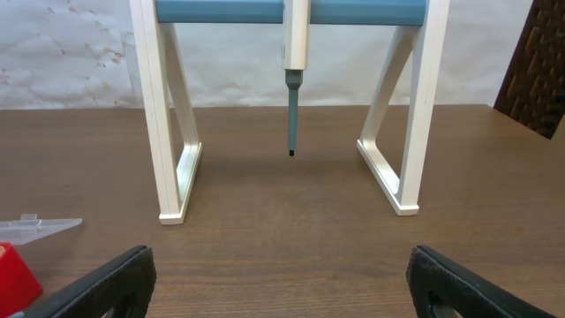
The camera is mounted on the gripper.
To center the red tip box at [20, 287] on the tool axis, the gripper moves 21.8cm left and 13.2cm down.
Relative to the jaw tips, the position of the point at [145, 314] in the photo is lower.
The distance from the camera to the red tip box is 23.8cm.
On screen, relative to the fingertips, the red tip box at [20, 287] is lower.
